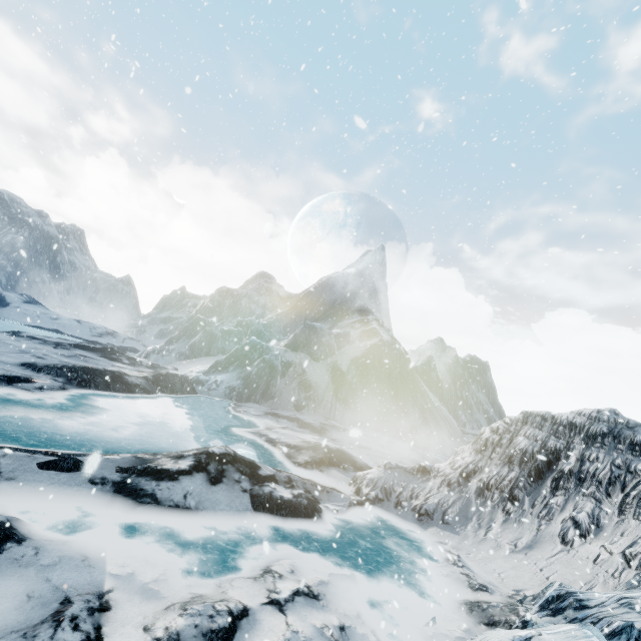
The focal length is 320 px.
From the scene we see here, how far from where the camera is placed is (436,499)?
432 inches

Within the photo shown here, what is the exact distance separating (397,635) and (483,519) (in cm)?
626

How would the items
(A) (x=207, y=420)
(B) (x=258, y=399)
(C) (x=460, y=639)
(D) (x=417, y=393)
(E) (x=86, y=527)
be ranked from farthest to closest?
(D) (x=417, y=393) > (B) (x=258, y=399) > (A) (x=207, y=420) > (E) (x=86, y=527) > (C) (x=460, y=639)

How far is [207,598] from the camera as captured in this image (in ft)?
15.0

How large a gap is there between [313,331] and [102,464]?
3190 cm

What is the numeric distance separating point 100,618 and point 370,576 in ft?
17.0

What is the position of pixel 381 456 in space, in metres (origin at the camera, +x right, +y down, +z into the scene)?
(3.78, 8.48, 20.02)

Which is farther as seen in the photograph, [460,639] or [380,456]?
[380,456]

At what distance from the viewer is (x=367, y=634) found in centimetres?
490

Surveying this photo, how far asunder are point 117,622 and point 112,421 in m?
10.9

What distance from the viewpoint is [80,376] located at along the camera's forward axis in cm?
1652

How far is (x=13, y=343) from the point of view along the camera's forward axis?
22016 millimetres

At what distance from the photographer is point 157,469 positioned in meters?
7.79

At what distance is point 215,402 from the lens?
1008 inches

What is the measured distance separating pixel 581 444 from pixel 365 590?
913cm

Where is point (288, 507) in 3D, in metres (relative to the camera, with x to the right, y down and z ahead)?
(-0.81, 4.82, 8.27)

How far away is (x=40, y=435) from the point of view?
9.59 metres

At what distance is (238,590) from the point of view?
4.93m

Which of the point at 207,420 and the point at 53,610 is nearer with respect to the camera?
the point at 53,610

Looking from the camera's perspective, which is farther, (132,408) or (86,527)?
(132,408)

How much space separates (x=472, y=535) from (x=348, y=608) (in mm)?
6057

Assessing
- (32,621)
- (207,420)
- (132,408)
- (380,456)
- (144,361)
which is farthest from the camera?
(144,361)

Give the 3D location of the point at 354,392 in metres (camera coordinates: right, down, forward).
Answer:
(3.46, 7.39, 33.09)
